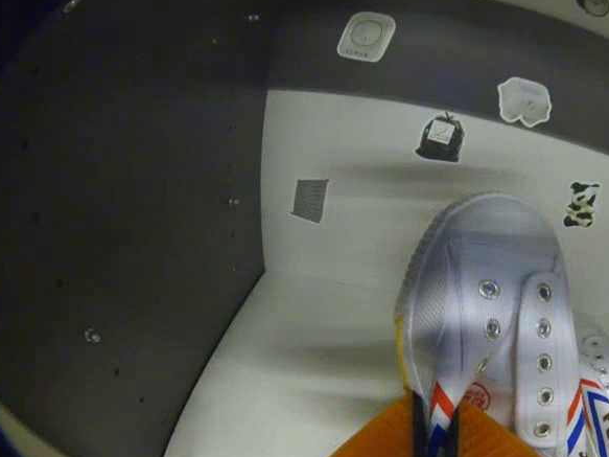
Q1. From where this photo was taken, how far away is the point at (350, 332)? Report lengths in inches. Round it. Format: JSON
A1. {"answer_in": 10}

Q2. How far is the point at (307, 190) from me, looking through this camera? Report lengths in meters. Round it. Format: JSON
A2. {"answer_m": 0.27}

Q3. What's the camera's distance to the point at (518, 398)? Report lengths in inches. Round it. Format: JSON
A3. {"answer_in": 4}

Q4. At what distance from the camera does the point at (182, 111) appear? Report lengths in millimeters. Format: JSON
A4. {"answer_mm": 162}

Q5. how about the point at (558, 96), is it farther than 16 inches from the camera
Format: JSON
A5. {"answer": false}

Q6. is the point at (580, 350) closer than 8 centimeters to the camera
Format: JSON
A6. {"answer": false}

